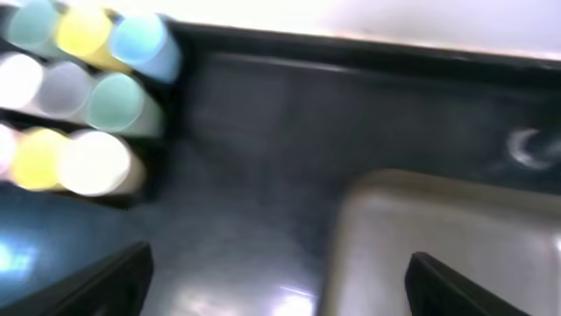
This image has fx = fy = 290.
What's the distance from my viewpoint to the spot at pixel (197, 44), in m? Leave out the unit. 0.419
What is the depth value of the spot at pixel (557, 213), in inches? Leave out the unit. 13.3
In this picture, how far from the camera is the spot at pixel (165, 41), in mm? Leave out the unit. 360
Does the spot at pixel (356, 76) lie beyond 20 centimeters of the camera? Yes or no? Yes.
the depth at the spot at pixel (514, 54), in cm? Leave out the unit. 32.9
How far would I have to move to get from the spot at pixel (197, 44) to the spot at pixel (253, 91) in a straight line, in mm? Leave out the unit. 110
